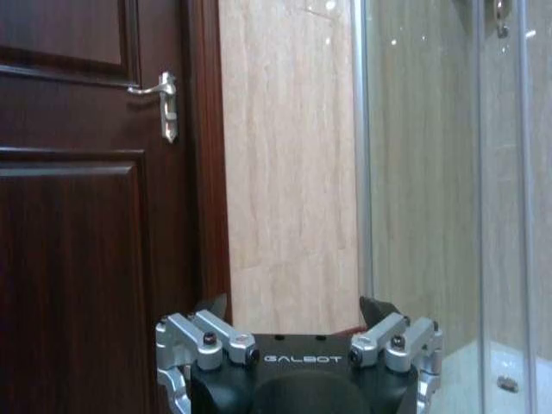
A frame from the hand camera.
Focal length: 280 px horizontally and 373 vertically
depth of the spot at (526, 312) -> 630 mm from the camera.
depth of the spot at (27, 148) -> 640 mm from the camera.
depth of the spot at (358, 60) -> 972 mm from the camera.
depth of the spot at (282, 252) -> 847 mm from the camera.
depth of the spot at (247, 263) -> 794 mm from the camera.
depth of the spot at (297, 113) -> 872 mm from the camera.
